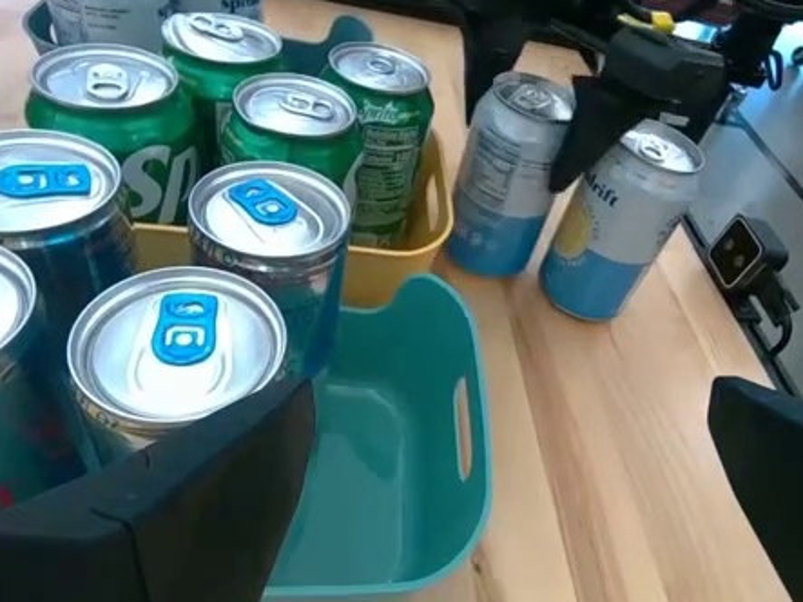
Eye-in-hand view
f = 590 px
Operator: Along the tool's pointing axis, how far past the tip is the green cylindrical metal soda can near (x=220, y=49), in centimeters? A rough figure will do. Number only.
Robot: 22
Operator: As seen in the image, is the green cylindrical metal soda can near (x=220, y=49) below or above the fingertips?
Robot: above
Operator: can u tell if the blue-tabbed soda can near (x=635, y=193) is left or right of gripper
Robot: right
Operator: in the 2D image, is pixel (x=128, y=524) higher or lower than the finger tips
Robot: lower
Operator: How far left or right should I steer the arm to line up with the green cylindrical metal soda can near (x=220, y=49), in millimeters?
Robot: left by 135
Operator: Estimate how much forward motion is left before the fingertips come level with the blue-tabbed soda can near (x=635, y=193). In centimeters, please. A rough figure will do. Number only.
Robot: 23
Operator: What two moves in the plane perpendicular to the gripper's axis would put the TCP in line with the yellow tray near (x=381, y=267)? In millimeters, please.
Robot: left by 54; down by 28
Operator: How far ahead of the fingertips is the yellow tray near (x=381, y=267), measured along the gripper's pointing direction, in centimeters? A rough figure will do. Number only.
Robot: 18
